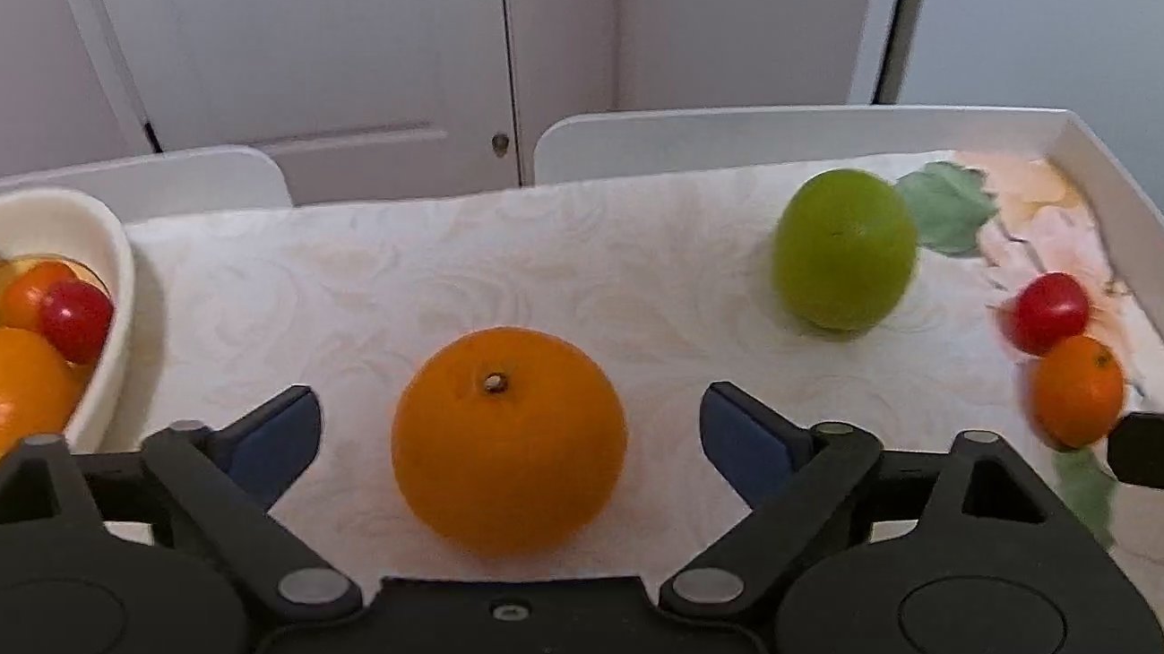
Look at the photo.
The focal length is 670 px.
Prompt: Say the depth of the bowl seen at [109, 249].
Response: about 230 mm

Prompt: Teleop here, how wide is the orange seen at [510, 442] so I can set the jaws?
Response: about 59 mm

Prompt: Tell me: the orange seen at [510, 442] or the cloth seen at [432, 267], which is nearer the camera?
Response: the orange

